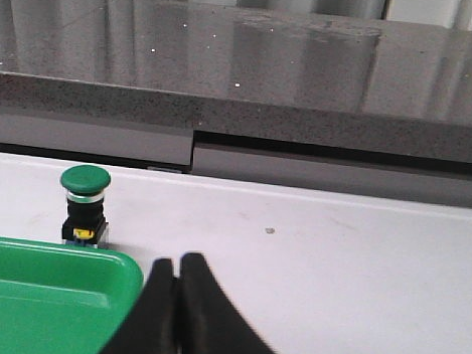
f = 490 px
<question>Let me know the depth of the green button @ (x=82, y=179). Answer in cm.</question>
<answer>About 37.7 centimeters from the camera.</answer>
<question>Which way is the green button @ (x=82, y=179), left or right of the gripper jaws?</question>
<answer>The green button @ (x=82, y=179)? left.</answer>
